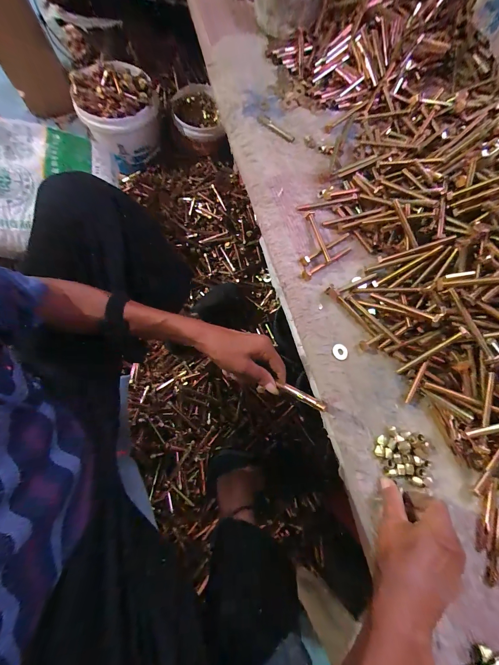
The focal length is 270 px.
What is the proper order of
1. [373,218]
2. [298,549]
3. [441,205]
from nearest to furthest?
[441,205], [373,218], [298,549]

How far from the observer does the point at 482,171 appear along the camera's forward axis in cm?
39.7

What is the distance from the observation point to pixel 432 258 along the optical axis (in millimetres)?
408

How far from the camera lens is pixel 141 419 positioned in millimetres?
706

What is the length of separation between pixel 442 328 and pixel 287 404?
1.410ft

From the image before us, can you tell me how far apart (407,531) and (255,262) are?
2.510ft

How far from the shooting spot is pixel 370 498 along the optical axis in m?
0.35

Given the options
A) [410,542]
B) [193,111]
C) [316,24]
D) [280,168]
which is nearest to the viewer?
[410,542]

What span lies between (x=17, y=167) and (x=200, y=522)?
95.4 centimetres

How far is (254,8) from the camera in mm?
548

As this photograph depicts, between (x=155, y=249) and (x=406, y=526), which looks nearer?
(x=406, y=526)

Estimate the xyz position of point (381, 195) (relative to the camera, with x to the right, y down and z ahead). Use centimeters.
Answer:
(23.1, -24.1, 47.9)

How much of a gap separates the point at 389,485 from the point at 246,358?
24.3 cm

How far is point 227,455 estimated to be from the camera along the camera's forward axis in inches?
26.75

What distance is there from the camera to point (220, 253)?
907 mm

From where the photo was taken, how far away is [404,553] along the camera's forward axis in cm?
26.6

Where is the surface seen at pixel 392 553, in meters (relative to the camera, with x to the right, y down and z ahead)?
(0.143, 0.219, 0.271)

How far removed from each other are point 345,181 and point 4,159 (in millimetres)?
800

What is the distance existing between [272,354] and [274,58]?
0.69 metres

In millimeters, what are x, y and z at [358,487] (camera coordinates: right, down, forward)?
(143, 204, 358)

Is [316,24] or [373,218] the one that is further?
[316,24]

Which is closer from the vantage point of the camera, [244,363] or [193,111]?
[244,363]

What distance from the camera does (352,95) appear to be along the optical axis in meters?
0.56
